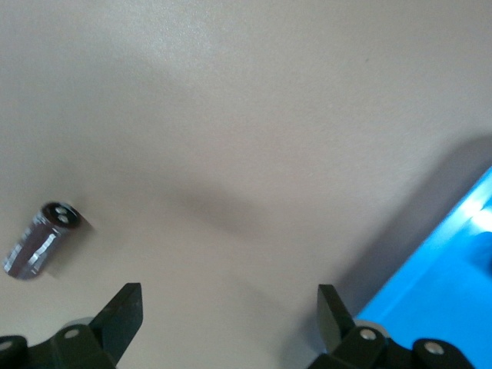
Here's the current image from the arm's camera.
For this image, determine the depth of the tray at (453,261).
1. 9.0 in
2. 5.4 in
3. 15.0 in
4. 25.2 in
1.
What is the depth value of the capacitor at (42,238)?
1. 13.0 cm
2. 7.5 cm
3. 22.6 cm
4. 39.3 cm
3.
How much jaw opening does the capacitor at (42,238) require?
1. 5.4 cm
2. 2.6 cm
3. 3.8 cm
2.
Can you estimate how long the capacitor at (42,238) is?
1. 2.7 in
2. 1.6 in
1.
